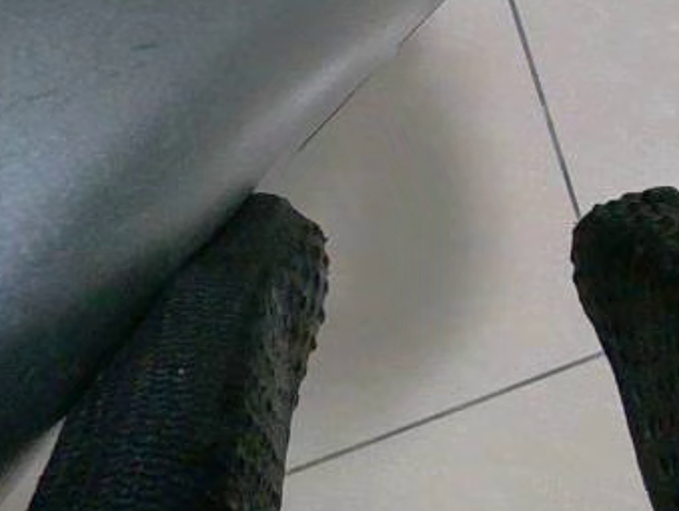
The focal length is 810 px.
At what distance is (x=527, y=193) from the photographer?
0.51 metres

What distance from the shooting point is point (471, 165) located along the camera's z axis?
0.50 meters

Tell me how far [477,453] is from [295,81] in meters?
0.47

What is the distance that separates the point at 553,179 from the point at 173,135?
0.46 meters

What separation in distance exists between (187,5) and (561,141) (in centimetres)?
45.5

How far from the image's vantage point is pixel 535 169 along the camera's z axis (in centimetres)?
50.8

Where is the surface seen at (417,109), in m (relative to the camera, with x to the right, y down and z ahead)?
(0.049, -0.092, 0.495)

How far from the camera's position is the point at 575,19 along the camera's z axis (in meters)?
0.50

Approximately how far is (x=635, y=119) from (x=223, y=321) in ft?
1.62

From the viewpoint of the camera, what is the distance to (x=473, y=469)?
53.0 cm

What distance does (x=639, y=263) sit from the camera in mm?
84

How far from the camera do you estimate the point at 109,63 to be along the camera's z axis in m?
0.08

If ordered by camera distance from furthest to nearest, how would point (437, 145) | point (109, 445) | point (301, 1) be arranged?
point (437, 145)
point (301, 1)
point (109, 445)

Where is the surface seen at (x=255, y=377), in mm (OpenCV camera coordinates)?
(-7, 10, 69)

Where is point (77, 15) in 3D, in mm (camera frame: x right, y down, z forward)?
(-25, -23, 75)

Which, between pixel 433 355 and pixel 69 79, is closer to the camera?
pixel 69 79

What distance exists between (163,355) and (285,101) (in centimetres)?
4.1

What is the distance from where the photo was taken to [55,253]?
70mm

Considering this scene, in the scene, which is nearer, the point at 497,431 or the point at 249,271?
the point at 249,271

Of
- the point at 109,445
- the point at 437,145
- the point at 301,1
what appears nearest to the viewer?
the point at 109,445

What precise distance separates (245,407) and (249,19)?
0.04 meters

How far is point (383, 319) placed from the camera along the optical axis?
1.679 feet

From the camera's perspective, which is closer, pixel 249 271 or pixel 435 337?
pixel 249 271
